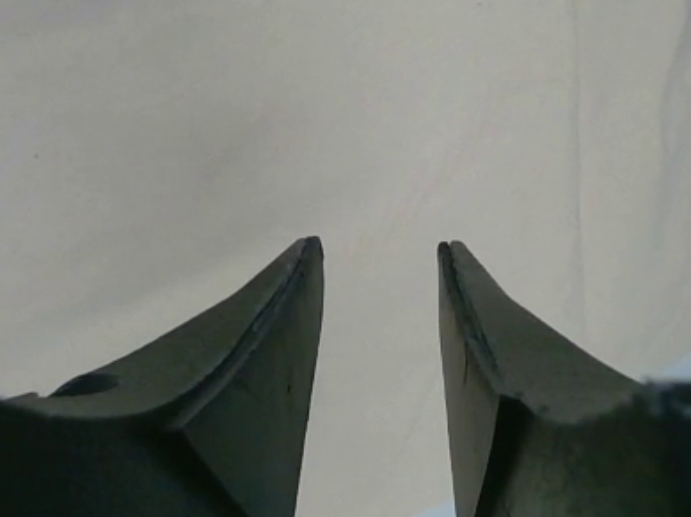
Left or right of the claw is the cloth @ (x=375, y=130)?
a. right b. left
b. left
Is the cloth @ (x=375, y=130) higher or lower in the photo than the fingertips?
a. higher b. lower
a. higher
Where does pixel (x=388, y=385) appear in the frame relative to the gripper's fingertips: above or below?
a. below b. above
a. below
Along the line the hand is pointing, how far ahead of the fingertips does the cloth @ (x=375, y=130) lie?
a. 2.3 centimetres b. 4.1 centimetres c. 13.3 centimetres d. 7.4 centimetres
c. 13.3 centimetres
